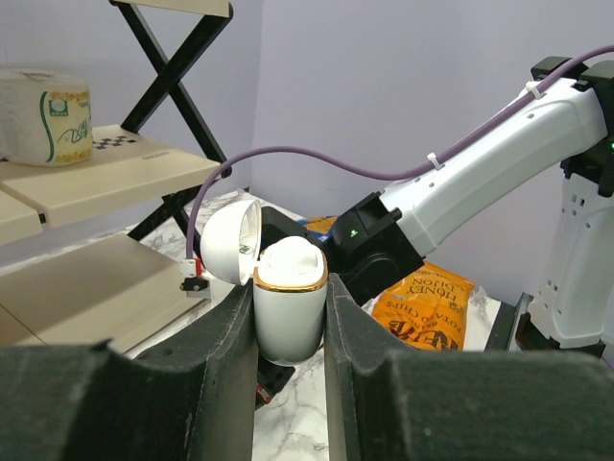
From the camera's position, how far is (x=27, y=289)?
547 millimetres

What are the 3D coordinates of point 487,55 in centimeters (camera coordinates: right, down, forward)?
(32.0, -32.3, 66.8)

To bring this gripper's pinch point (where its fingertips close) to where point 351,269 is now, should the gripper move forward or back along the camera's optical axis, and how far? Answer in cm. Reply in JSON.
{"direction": "forward", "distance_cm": 18.0}

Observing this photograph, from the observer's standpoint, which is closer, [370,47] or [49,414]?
[49,414]

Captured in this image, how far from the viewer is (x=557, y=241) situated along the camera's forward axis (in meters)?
0.39

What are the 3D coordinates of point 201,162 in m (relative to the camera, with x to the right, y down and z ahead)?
(-0.149, -0.100, 0.519)

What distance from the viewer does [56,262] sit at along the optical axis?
24.15 inches

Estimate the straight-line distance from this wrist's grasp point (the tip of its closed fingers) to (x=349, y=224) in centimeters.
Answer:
20.7

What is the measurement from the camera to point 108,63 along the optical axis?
25.69 inches

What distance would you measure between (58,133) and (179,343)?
0.47 m

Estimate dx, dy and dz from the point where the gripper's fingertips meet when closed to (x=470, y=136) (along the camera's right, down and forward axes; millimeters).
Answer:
(142, -102, 166)

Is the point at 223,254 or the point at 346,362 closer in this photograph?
the point at 346,362

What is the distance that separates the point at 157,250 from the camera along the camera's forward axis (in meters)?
0.73

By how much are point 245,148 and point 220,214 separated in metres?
0.94

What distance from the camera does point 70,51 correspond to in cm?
59.8

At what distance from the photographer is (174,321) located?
56.5cm

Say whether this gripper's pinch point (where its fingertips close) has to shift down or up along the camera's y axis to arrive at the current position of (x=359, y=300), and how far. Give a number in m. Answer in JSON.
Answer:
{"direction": "down", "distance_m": 0.038}

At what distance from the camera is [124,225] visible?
782mm

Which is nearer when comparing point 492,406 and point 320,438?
point 492,406

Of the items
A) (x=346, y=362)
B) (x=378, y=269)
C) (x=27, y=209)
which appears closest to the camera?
(x=346, y=362)

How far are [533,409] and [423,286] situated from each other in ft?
2.23

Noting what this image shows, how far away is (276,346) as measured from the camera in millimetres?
109

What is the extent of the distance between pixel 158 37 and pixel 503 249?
0.79 metres

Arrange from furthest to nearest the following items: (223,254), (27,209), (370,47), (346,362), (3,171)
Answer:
(370,47), (3,171), (27,209), (223,254), (346,362)

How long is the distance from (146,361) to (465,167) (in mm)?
292

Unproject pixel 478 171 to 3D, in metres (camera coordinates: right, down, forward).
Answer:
(0.136, -0.051, 0.301)

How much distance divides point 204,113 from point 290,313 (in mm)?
852
